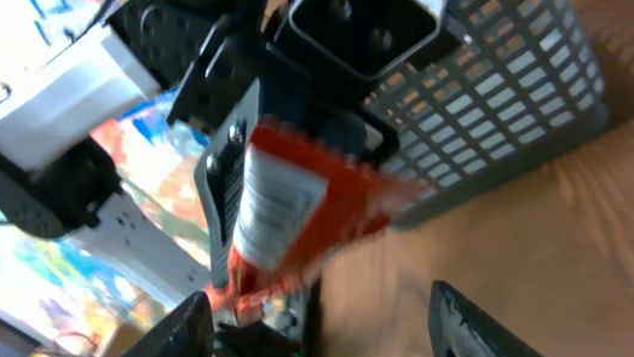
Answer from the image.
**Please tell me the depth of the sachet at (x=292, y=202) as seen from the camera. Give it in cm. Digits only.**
6.9

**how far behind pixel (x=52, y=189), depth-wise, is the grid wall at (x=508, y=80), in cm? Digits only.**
6.6

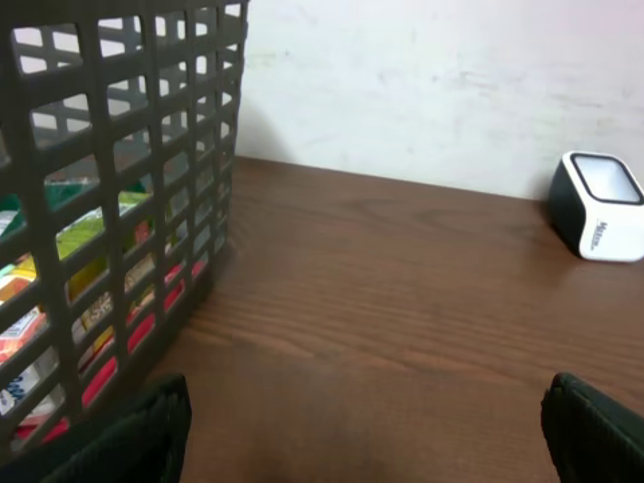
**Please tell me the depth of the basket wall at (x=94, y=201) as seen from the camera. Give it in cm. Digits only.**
18.3

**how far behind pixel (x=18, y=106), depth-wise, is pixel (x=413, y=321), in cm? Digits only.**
22.3

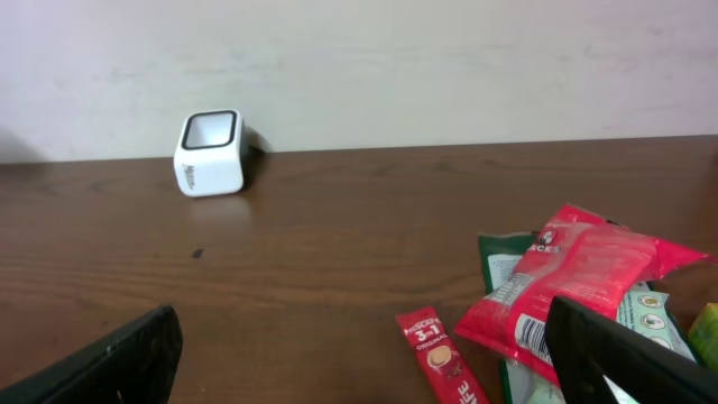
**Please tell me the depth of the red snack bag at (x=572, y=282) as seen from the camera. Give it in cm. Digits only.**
23.5

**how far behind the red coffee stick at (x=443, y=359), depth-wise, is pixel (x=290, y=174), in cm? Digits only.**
29.7

